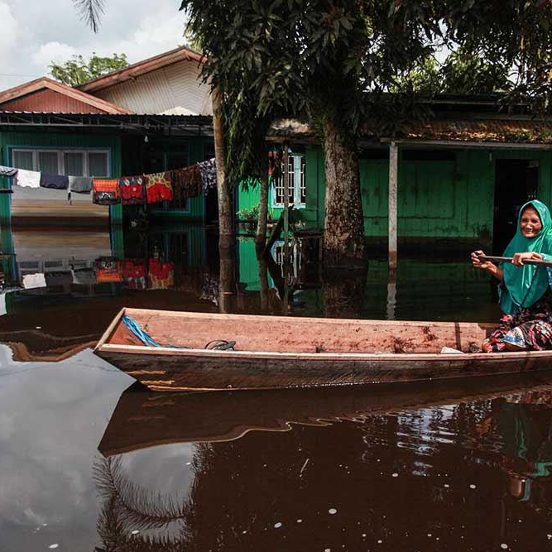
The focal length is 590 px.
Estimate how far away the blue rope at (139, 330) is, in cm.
500.0
